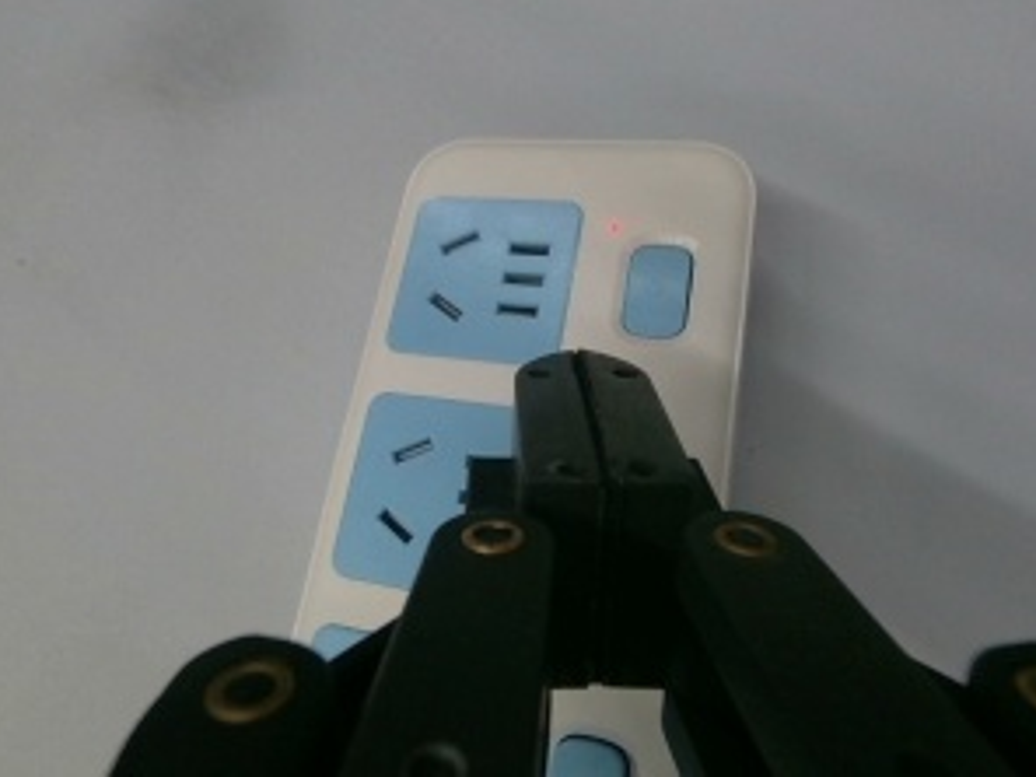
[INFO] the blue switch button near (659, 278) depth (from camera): 13.7 cm
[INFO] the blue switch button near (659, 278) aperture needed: 1.0 cm
